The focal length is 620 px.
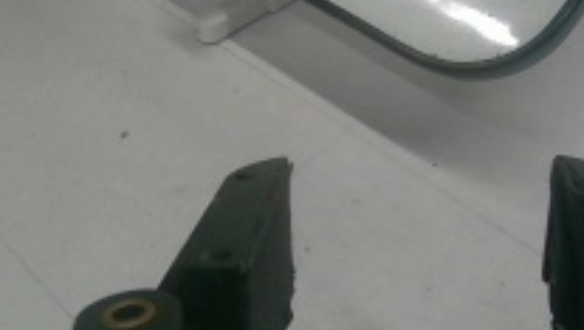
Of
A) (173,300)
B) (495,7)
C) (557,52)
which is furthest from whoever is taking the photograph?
(557,52)

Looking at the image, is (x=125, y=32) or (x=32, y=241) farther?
(x=125, y=32)

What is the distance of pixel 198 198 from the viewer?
0.180m

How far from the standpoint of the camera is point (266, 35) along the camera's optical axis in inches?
8.78

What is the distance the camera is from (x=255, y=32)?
22.4 cm

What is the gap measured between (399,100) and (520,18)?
5.4 cm

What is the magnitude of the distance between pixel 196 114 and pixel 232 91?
15 millimetres

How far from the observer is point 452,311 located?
150 millimetres

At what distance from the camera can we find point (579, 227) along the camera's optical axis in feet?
0.276

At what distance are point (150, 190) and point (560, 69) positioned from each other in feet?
0.455

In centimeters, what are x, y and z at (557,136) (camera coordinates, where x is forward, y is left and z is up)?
(18.2, -8.3, 0.9)

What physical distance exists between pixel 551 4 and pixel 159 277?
0.403 feet

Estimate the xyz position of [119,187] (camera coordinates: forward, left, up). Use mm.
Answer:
(185, 49, -7)

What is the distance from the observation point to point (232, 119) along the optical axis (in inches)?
7.79

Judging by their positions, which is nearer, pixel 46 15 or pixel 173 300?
pixel 173 300

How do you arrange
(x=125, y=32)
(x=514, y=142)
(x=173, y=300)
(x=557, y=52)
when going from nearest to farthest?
(x=173, y=300)
(x=514, y=142)
(x=557, y=52)
(x=125, y=32)

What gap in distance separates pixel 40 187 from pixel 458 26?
0.128 meters

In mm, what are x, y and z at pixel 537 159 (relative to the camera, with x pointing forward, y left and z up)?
(177, -74, 2)

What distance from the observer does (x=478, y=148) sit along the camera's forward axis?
7.17 inches

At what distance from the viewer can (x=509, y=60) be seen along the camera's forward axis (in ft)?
0.504

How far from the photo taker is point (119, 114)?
204 millimetres

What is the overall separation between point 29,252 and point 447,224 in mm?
113

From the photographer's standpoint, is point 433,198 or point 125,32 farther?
point 125,32
